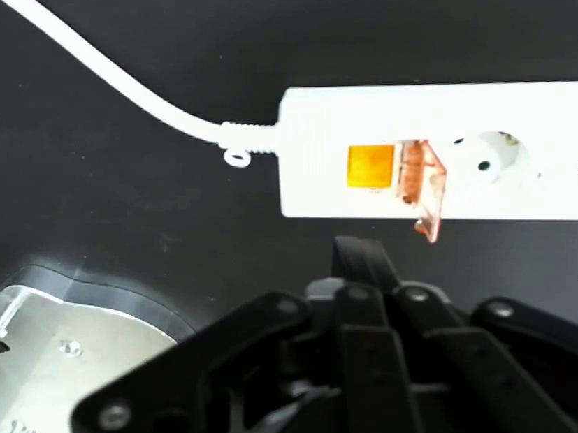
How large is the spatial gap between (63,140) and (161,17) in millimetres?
88

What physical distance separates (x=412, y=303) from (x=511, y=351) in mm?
24

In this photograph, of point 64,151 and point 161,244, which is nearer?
point 64,151

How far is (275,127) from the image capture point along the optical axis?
9.28 inches

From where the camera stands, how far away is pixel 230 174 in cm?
27.1

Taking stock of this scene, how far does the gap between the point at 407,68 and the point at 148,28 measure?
0.390 feet

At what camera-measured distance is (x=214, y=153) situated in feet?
0.869

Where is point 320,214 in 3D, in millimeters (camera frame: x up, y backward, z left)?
(1, -240, -15)

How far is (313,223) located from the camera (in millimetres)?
287

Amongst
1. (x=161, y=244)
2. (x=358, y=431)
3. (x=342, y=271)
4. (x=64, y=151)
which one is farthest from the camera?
(x=161, y=244)

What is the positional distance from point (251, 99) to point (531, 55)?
0.413 feet

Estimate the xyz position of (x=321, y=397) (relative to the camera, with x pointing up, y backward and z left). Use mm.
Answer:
(-33, -95, -6)

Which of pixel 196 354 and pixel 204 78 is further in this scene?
pixel 204 78

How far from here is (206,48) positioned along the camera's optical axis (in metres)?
0.234

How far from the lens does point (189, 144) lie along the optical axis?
0.862ft

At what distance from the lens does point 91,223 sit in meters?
0.297

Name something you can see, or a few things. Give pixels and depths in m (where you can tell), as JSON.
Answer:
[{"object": "long white power strip", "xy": [309, 112], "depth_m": 0.220}, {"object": "see-through orange cover", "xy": [432, 193]}, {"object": "thicker white cable", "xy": [96, 61]}]

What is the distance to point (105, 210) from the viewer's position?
11.47 inches
